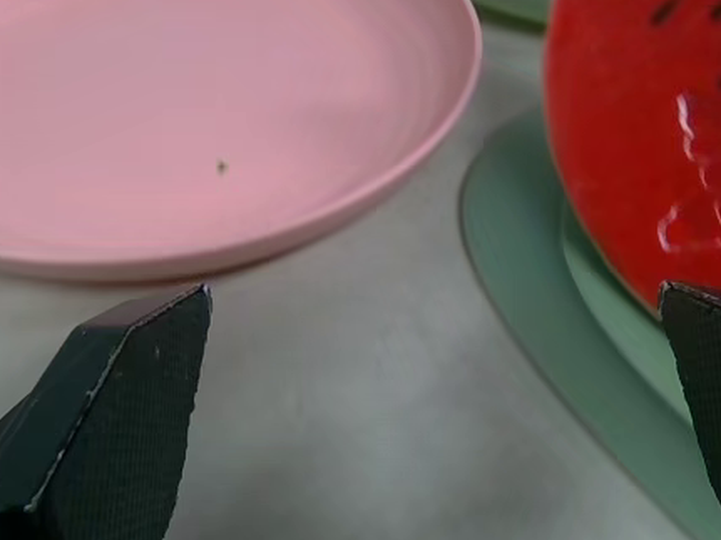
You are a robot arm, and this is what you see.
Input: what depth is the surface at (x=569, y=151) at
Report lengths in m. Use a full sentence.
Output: The z-distance from the camera to the surface at (x=569, y=151) is 0.158 meters.
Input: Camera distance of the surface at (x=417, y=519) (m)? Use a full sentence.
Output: The estimated depth of the surface at (x=417, y=519) from the camera is 0.137 meters.
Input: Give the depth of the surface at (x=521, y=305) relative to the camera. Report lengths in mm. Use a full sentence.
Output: Relative to the camera, the surface at (x=521, y=305) sits at a depth of 168 millimeters.
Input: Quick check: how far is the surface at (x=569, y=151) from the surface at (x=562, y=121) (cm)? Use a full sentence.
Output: In the real scene, the surface at (x=569, y=151) and the surface at (x=562, y=121) are separated by 0.8 centimeters, point to point.
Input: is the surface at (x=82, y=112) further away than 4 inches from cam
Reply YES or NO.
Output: YES
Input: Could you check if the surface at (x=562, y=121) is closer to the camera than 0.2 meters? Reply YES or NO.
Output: YES
